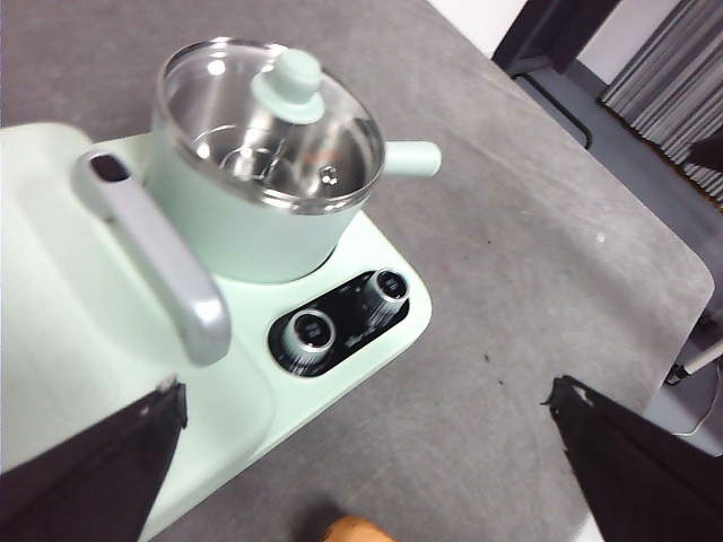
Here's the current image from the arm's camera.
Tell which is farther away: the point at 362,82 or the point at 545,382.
The point at 362,82

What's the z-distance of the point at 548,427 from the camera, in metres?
0.484 metres

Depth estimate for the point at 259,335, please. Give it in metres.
0.348 metres

